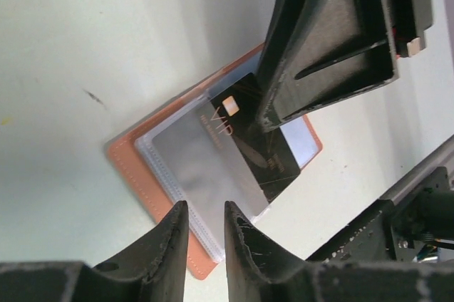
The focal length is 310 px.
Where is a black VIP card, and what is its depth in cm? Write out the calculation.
Position in the image: (263, 146)
Opposite edges: (229, 87), (280, 192)
Size in pixels = √((280 − 229)² + (192 − 87)²) = 117 px
True size ≈ 8.5 cm
Depth = focal length × true size / size in pixels = 310 × 8.5 / 117 = 22.5 cm
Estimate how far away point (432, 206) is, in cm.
37.1
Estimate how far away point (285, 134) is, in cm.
23.8
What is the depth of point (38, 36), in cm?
14.9
